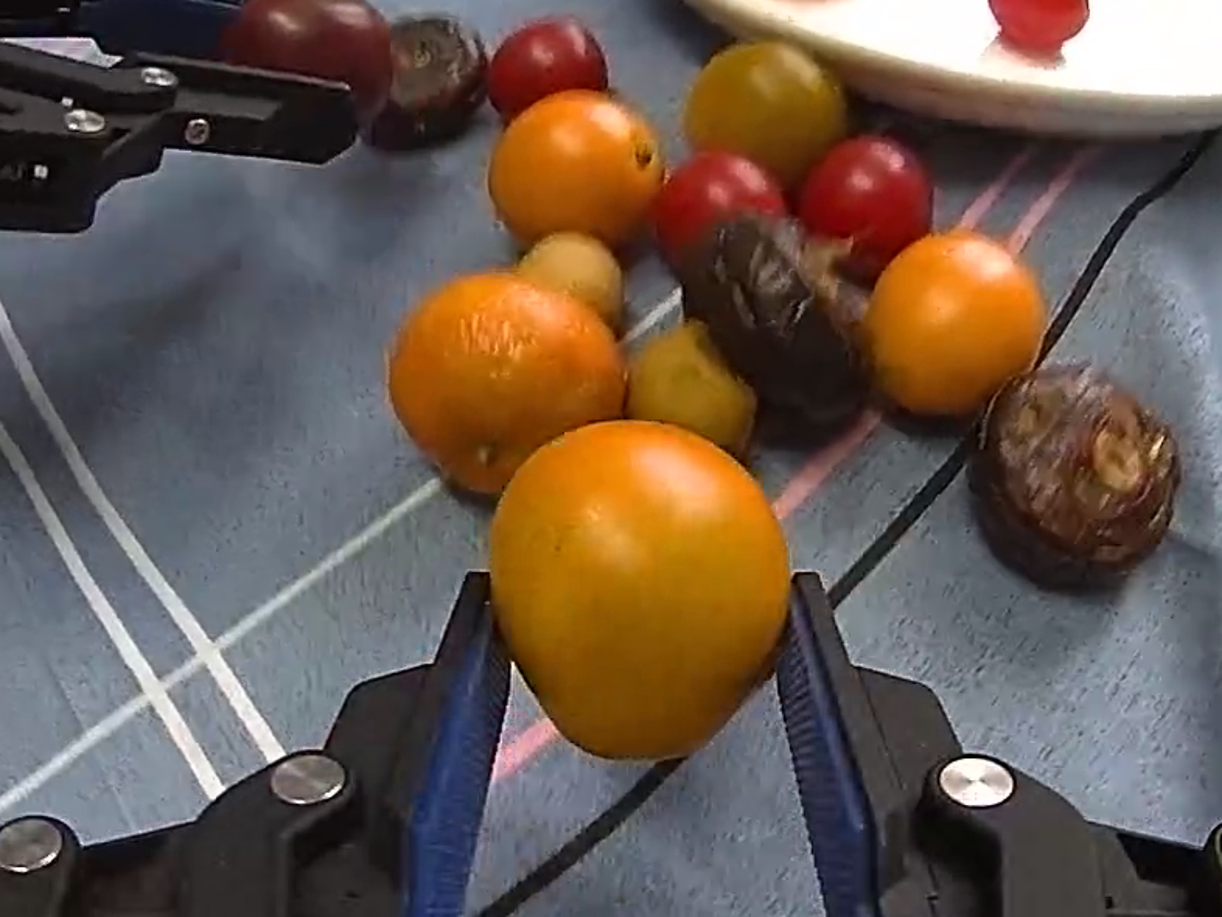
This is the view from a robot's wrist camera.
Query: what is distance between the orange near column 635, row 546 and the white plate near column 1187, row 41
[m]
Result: 0.261 meters
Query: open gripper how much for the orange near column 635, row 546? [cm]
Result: 3.5 centimeters
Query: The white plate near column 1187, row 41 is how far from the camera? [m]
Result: 0.256 meters
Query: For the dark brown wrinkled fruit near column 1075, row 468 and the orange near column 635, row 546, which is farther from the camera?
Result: the dark brown wrinkled fruit
